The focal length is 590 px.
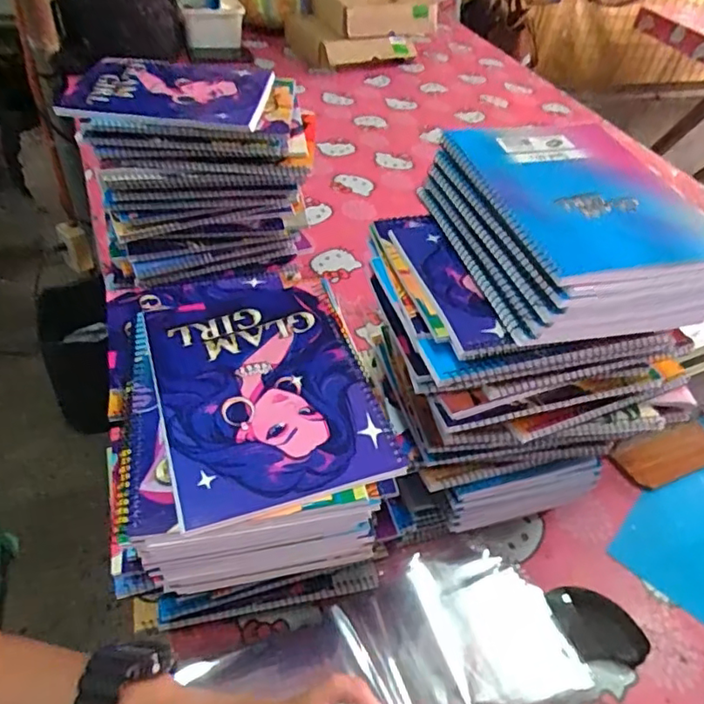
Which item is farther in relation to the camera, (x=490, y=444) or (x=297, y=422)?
(x=490, y=444)

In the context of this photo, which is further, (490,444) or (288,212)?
(288,212)

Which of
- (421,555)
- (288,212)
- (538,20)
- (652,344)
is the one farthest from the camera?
(538,20)

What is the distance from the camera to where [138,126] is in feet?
1.938

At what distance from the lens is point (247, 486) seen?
37.2 cm

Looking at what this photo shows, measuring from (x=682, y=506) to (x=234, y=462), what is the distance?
0.543 meters

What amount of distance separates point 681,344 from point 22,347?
1821 millimetres

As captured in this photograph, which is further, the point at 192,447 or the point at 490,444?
the point at 490,444

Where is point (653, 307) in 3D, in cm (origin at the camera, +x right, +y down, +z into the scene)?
(20.3, -3.0, 39.6)

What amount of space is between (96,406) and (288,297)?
1.383 meters

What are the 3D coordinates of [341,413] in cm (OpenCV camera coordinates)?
(-0.7, 4.4, 41.6)

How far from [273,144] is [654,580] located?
0.602m

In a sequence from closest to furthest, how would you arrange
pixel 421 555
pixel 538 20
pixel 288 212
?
pixel 421 555
pixel 288 212
pixel 538 20

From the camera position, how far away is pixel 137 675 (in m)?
0.317

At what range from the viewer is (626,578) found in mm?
609

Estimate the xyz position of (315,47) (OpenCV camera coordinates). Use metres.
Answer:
(-0.095, -0.796, 1.535)

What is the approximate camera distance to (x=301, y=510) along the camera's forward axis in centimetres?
37.1

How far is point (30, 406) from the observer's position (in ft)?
5.651

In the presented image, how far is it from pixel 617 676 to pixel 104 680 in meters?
0.444

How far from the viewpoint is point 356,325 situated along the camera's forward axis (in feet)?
2.751

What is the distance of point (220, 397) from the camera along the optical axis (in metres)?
0.419

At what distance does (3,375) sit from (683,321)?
73.27 inches

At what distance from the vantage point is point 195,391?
0.422 metres
